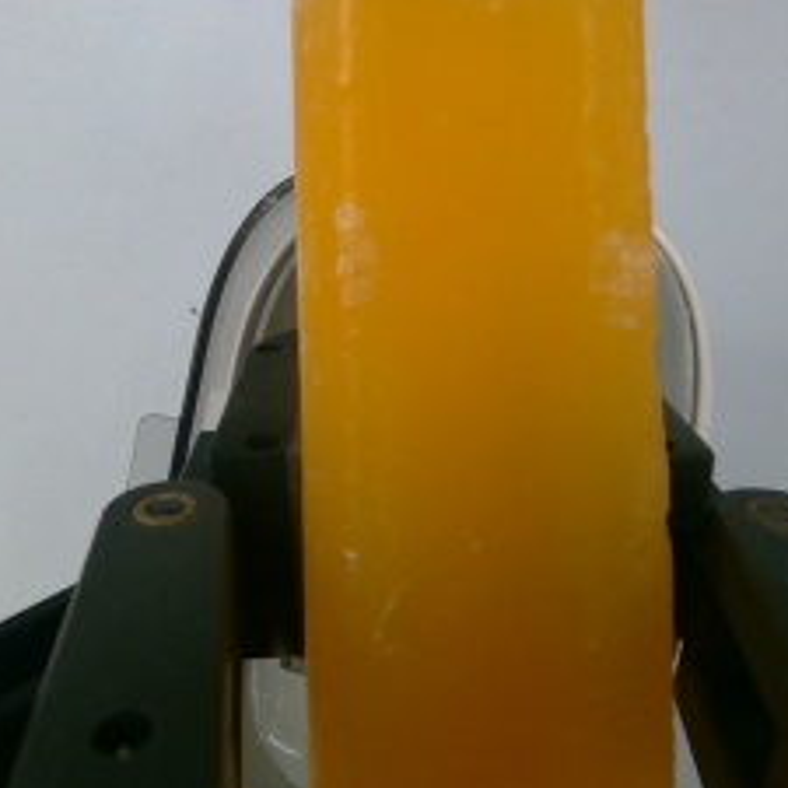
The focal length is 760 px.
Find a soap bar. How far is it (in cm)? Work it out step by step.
Pixel: (485, 457)
Opposite edges: (301, 415), (661, 408)
Size in pixels = √((661 − 301)² + (415 − 408)²) = 360 px
Actual size ≈ 3.6 cm
Depth = focal length × actual size ÷ size in pixels = 760 × 3.6 ÷ 360 = 7.6 cm
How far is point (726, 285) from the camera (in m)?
0.176
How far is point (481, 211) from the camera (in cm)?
7.3
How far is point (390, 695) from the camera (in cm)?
7.2
